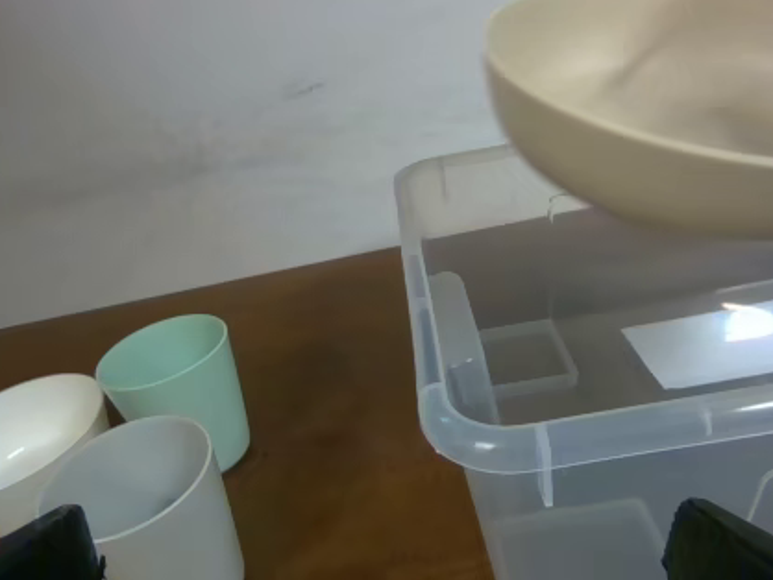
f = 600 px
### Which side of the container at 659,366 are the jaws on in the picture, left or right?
left

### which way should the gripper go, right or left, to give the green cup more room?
right

